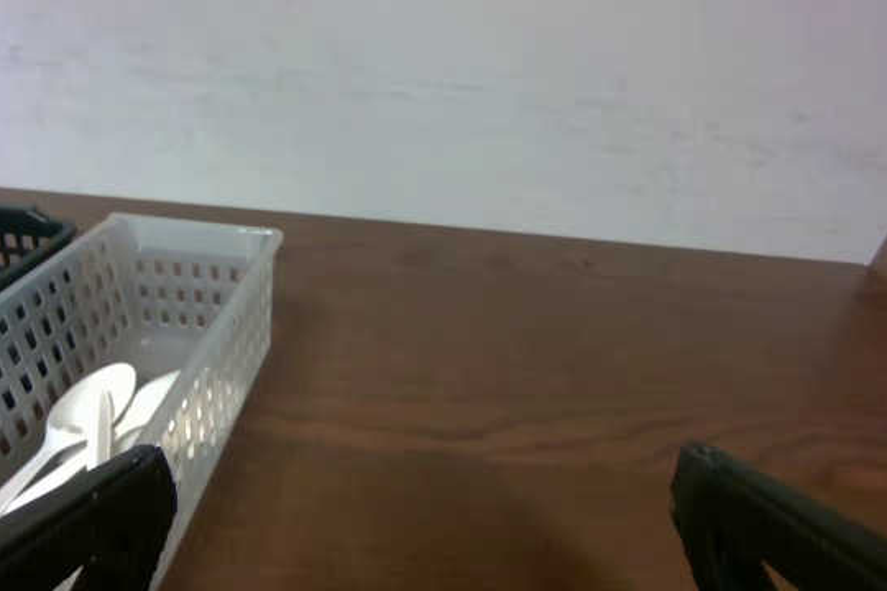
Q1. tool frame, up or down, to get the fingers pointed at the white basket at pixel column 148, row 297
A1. down

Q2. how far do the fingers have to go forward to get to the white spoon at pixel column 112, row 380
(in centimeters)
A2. 20.4

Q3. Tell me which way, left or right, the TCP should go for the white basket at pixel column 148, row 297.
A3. left

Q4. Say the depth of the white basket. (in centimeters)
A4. 38.2

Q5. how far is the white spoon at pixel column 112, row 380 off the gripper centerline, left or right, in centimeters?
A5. left 18.8

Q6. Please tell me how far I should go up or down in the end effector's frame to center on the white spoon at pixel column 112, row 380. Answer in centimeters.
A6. down 11.5

